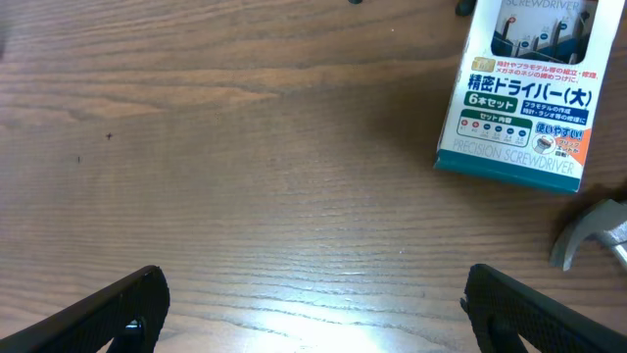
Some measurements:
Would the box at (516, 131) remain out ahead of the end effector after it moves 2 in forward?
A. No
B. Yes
B
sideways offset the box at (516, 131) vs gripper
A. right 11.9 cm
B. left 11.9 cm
A
